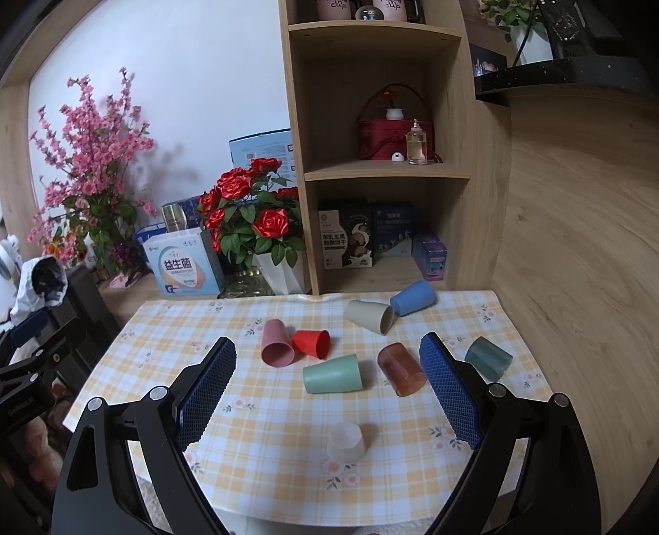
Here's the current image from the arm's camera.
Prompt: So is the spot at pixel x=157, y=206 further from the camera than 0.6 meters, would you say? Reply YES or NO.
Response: YES

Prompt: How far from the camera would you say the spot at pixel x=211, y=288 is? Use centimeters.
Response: 83.4 centimeters

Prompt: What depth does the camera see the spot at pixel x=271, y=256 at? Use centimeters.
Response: 65.6 centimeters

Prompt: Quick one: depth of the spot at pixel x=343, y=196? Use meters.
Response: 0.908 meters

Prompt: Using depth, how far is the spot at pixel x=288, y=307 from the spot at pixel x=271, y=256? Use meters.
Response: 0.150 meters

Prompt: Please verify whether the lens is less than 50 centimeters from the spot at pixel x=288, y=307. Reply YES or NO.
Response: NO

